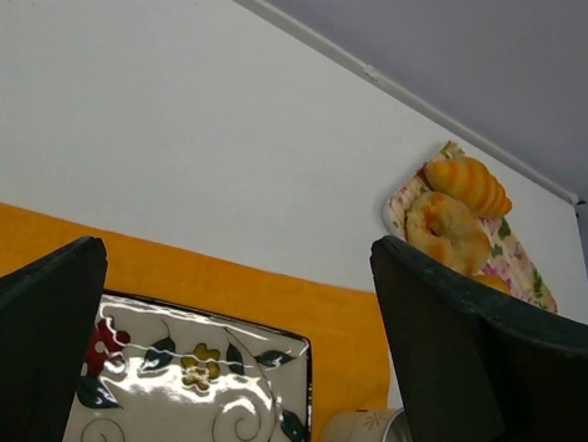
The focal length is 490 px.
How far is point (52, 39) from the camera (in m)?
0.41
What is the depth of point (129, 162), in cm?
41.1
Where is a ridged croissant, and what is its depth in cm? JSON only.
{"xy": [461, 177], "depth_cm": 60.5}
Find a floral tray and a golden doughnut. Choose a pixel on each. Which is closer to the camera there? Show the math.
Floral tray: at (509, 263), depth ≈ 68.0 cm
Golden doughnut: at (443, 229), depth ≈ 57.6 cm
Compare the depths: 57.6 < 68.0
Answer: golden doughnut
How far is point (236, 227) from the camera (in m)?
0.45
